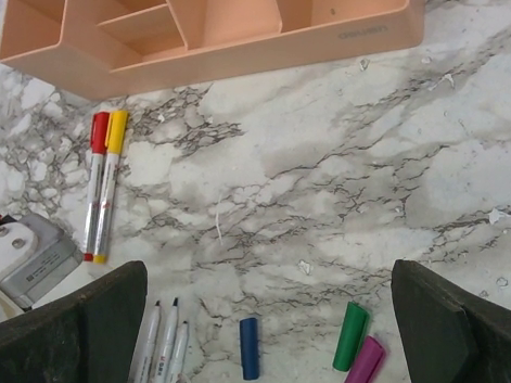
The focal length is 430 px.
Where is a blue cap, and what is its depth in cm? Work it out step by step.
Position in the image: (248, 326)
Edge pixels: (248, 318), (250, 380)
Size in the image = sqrt((250 - 248)**2 + (380 - 318)**2) = 62 px
Physical size ~ 4.1 cm
Depth = focal length * physical size / size in the image = 430 * 4.1 / 62 = 28.4 cm
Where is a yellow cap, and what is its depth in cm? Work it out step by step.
Position in the image: (118, 117)
Edge pixels: (112, 152), (119, 111)
Size in the image = sqrt((119 - 112)**2 + (152 - 111)**2) = 42 px
Physical size ~ 3.8 cm
Depth = focal length * physical size / size in the image = 430 * 3.8 / 42 = 38.9 cm
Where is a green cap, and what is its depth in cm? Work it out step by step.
Position in the image: (353, 334)
Edge pixels: (343, 371), (360, 306)
Size in the image = sqrt((360 - 343)**2 + (371 - 306)**2) = 67 px
Physical size ~ 4.1 cm
Depth = focal length * physical size / size in the image = 430 * 4.1 / 67 = 26.3 cm
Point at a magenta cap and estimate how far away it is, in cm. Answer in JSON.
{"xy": [367, 366], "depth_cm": 25.4}
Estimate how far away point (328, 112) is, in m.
0.300
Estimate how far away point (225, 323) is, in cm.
31.5
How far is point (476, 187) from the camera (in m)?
0.248
